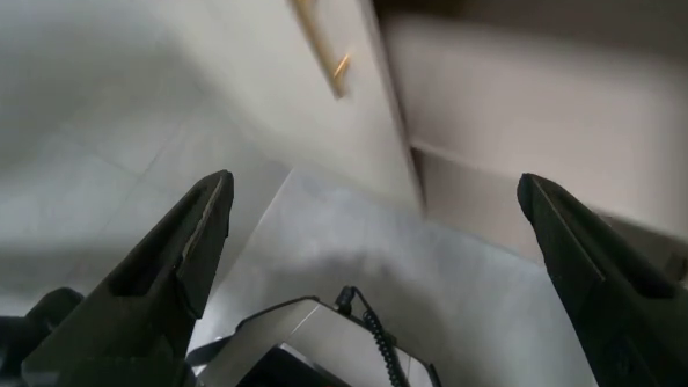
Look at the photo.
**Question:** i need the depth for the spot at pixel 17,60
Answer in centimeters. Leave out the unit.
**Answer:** 48.3

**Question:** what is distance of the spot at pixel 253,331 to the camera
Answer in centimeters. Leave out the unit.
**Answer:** 71.9

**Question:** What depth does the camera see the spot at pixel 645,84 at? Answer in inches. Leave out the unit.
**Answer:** 18.9

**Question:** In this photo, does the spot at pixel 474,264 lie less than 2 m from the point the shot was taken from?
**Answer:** yes

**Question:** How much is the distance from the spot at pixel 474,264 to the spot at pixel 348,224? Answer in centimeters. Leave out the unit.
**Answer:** 32.4

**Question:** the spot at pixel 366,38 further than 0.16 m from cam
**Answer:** yes

